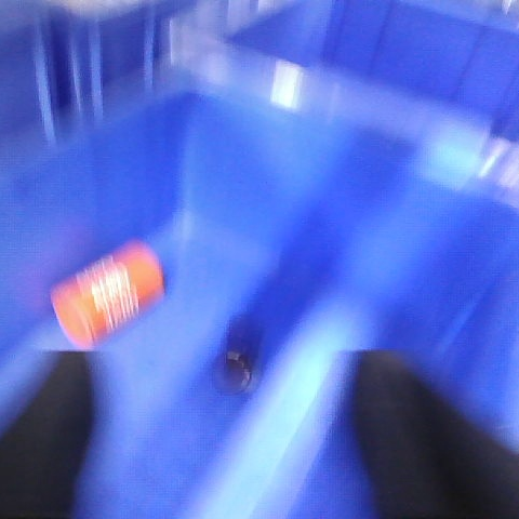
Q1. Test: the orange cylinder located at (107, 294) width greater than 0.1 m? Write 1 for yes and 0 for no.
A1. 0

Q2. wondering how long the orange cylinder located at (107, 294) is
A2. 0.093 m.

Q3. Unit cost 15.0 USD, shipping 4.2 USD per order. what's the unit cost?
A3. 15.0 USD

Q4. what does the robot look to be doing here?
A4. picking items from a bin

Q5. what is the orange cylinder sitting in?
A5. a blue bin

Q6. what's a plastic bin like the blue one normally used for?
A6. It's used for storing and carrying loose items or parts.

